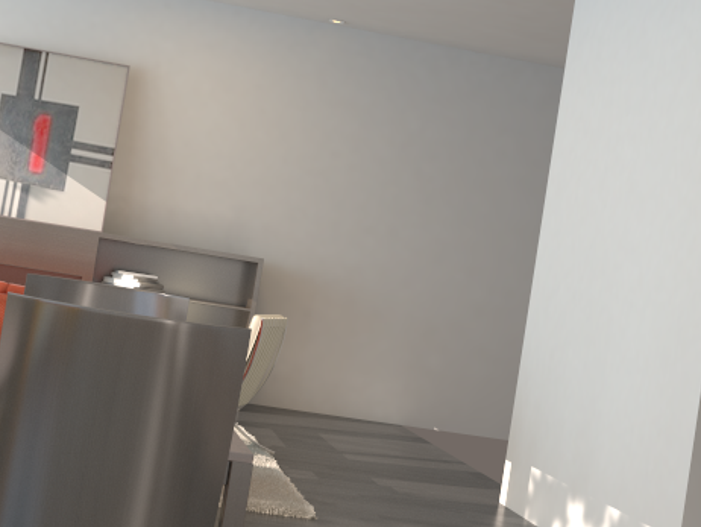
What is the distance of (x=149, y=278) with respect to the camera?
33.4 feet

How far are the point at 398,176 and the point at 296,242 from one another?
1.00 metres

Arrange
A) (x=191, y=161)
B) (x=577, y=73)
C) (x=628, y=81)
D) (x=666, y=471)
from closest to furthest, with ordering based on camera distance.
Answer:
(x=666, y=471), (x=628, y=81), (x=577, y=73), (x=191, y=161)

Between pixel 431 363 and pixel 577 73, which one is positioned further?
pixel 431 363

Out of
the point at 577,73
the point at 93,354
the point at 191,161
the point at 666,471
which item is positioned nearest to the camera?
the point at 93,354

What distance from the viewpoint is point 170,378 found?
2504mm

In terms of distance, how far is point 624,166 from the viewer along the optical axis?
21.6ft

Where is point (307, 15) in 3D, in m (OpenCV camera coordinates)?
(-0.35, -1.99, 10.75)

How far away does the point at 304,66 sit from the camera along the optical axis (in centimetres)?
1091

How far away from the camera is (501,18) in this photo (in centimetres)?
973

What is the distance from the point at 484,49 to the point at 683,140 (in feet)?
17.0

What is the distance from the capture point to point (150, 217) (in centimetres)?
1069

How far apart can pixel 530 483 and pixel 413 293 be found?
4.04 m

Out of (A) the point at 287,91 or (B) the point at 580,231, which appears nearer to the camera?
(B) the point at 580,231

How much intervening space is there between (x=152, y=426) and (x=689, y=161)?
12.8 ft

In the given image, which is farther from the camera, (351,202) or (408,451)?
(351,202)

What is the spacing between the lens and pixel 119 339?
2464 millimetres

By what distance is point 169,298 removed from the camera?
3.99m

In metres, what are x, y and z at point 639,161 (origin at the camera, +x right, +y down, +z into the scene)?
(1.37, -0.48, 6.41)

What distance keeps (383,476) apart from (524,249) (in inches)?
151

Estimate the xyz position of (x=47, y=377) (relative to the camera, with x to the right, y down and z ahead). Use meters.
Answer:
(-0.56, 0.21, 2.49)

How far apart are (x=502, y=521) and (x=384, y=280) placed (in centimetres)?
429

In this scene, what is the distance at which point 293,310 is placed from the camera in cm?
1092
